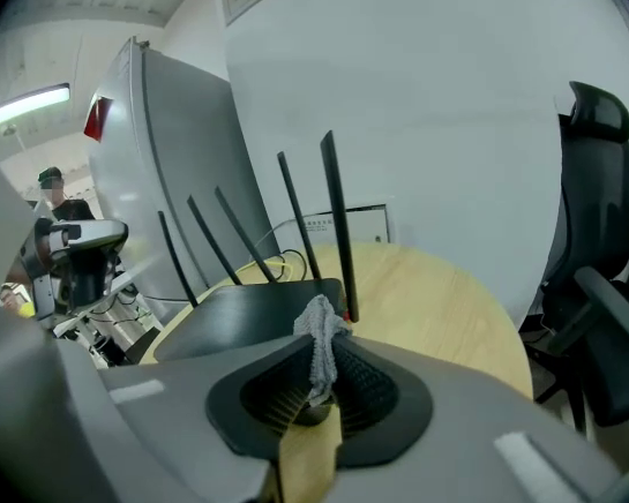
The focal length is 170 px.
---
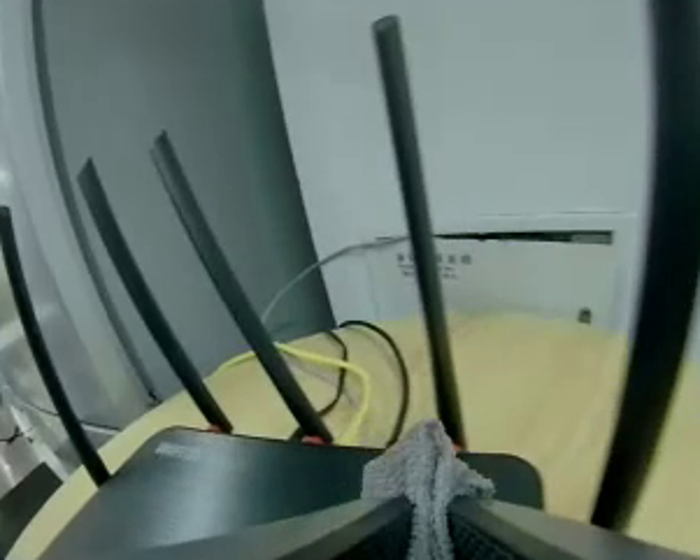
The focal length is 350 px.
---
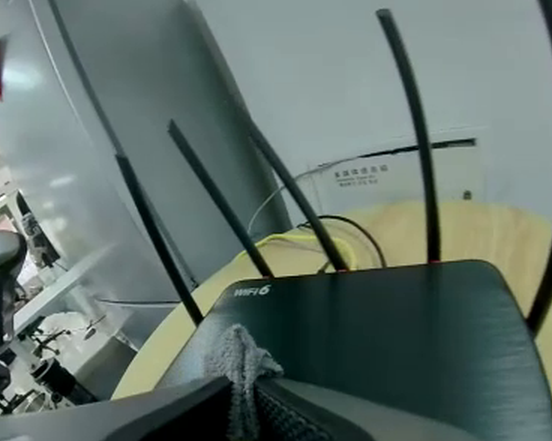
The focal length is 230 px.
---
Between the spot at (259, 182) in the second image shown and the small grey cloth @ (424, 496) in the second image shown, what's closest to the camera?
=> small grey cloth @ (424, 496) in the second image shown
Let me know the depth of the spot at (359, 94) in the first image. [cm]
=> 30.4
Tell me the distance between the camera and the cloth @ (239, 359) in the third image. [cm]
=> 9.3
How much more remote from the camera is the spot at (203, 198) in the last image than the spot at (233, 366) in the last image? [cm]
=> 40.3
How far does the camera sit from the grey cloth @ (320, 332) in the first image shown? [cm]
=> 10.2
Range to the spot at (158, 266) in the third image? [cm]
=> 34.7
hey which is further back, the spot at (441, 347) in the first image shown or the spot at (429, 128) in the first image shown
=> spot at (429, 128) in the first image shown
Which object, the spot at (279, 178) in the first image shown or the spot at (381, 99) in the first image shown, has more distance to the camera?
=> spot at (279, 178) in the first image shown
